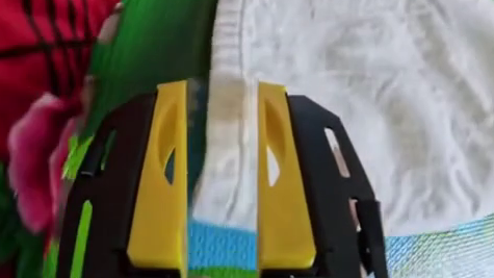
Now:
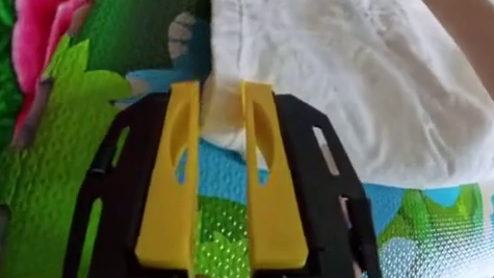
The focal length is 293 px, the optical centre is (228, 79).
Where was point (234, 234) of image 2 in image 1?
out of view
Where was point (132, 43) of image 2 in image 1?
hidden
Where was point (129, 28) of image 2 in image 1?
hidden
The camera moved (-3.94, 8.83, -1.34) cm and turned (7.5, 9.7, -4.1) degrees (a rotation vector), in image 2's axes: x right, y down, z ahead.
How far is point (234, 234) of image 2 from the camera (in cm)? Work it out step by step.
In image 1: out of view, so can't triangulate
Estimated depth ≈ 18.1 cm
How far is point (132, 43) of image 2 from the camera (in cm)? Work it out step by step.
In image 1: hidden, so can't triangulate
Estimated depth ≈ 21.4 cm
